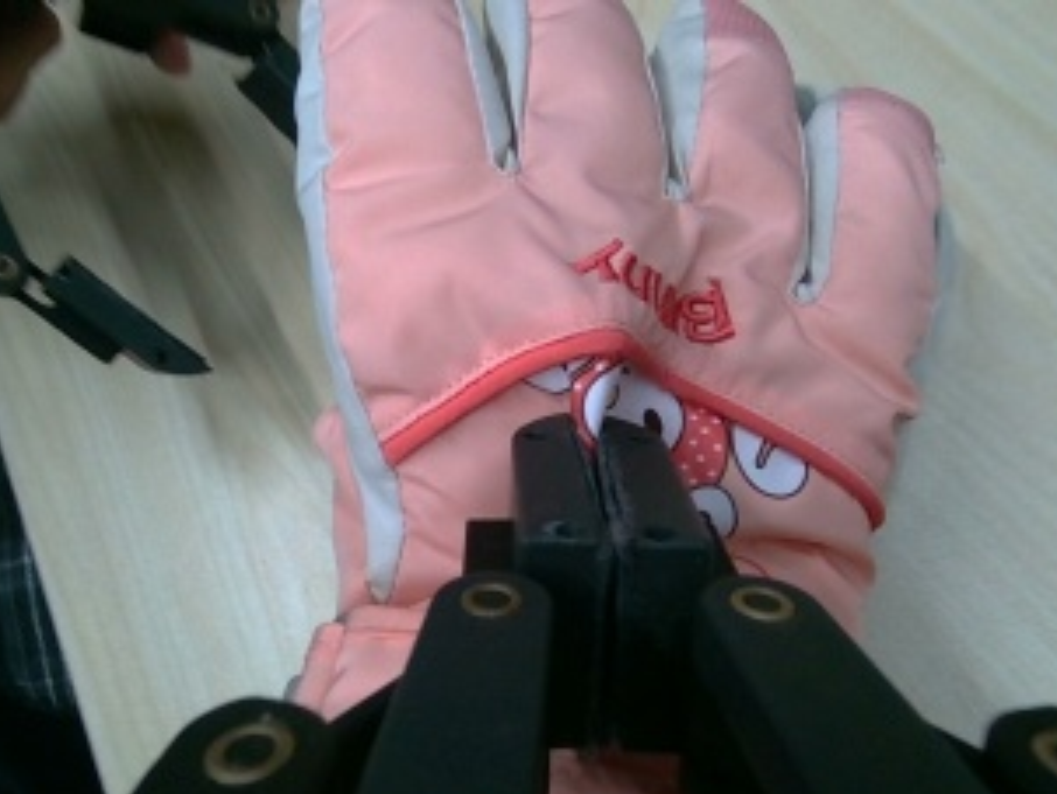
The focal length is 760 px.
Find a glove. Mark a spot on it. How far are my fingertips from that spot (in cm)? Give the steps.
Where the fingertips would meet: pixel (566, 463), depth ~ 11.2 cm
Glove: pixel (614, 250), depth ~ 10.3 cm
Ahead = object depth - fingertip depth = 10.3 - 11.2 = -0.9 cm
Right of the fingertips ~ 0.6 cm
Down from the fingertips ~ -2.9 cm
Total distance = sqrt(ahead**2 + right**2 + down**2) = sqrt((-0.9)**2 + 0.6**2 + (-2.9)**2) = 3.1 cm
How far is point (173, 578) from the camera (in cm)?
20.0
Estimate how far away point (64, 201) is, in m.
0.259
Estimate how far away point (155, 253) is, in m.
0.242
